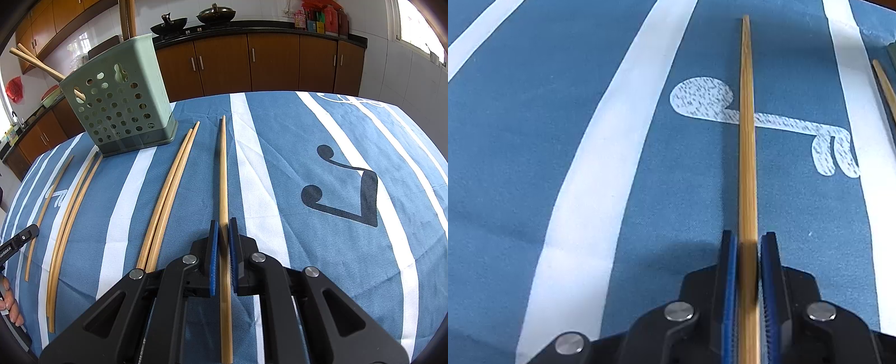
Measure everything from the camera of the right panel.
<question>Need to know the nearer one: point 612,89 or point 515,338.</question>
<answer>point 515,338</answer>
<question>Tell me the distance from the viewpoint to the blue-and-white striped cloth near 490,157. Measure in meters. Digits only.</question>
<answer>0.152</answer>
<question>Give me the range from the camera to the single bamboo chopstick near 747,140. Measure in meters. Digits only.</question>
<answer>0.159</answer>
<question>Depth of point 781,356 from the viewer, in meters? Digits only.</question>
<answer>0.065</answer>
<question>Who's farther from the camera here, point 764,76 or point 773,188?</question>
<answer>point 764,76</answer>
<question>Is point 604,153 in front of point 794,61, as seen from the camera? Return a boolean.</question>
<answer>true</answer>
